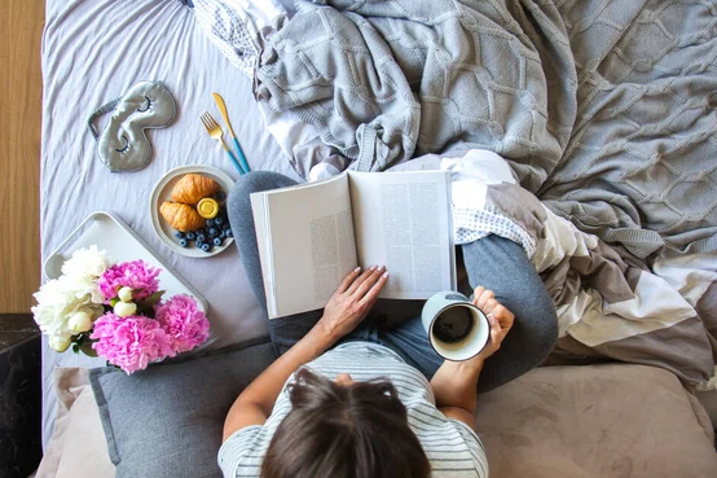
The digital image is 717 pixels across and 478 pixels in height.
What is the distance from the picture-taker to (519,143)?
1.00m

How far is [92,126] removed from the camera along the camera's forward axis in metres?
1.11

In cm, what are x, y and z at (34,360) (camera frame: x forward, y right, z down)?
(116, -71, 27)

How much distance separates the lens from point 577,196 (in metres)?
1.08

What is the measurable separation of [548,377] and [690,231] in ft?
1.44

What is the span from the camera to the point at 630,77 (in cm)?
109

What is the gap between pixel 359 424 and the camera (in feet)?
1.83

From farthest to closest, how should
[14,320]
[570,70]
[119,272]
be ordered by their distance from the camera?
[14,320] → [570,70] → [119,272]

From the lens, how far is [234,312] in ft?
3.65

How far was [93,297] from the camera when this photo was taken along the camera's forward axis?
0.87 meters

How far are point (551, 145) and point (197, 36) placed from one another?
782 millimetres

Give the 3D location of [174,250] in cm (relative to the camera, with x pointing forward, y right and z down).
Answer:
(110, -39, 2)

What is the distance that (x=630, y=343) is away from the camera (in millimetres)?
1051

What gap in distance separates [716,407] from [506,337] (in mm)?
631

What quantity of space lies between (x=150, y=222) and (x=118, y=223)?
6 cm

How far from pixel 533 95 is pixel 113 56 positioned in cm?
87

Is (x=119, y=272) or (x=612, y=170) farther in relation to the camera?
(x=612, y=170)

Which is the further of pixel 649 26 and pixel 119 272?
pixel 649 26

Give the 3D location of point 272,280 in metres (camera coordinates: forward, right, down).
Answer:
(0.95, -0.16, 0.08)

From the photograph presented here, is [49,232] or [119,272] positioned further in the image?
[49,232]

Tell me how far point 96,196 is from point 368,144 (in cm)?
58

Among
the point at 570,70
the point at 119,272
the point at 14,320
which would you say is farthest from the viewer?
the point at 14,320

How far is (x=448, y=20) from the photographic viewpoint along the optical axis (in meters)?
0.99
